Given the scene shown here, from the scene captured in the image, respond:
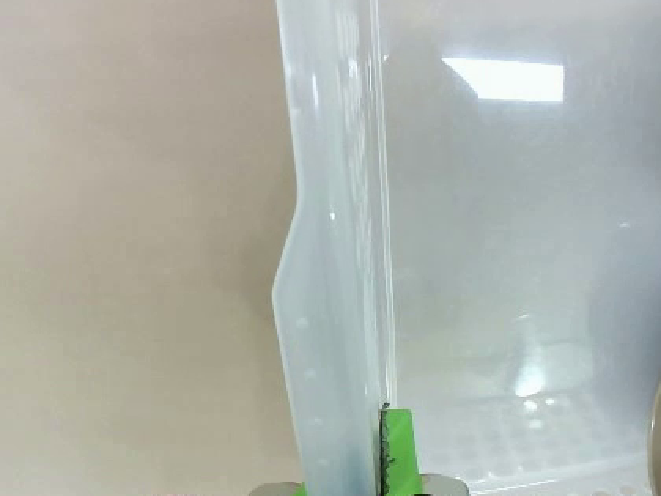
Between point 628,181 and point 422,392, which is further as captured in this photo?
point 422,392

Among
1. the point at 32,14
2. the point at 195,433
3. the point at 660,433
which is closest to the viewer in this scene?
the point at 32,14

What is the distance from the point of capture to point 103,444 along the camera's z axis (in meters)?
0.254

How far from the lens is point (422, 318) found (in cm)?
20.4

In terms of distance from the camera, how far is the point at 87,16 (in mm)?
168

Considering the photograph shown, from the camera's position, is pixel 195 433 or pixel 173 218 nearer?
pixel 173 218

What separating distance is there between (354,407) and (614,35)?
0.145 meters

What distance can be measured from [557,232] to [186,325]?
143 millimetres

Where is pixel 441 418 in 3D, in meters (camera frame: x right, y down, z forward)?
(0.045, 0.069, 0.222)

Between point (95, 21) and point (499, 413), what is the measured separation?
21.2cm

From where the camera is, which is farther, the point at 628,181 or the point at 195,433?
the point at 195,433

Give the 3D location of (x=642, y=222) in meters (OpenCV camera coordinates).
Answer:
(0.113, -0.010, 0.186)

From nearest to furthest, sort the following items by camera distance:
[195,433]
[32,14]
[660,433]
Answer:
[32,14], [660,433], [195,433]

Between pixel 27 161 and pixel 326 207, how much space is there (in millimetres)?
154

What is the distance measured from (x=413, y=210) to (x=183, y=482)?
17.6 cm

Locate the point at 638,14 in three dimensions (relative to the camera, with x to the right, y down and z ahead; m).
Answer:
(0.100, -0.078, 0.158)

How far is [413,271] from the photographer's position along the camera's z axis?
0.647 feet

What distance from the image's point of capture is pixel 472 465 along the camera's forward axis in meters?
0.231

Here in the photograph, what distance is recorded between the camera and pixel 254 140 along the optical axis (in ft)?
0.598

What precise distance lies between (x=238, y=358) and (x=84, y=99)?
0.114 m

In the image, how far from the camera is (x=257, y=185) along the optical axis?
18.9 cm

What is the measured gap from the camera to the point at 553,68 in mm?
167

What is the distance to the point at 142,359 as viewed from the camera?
0.227 metres
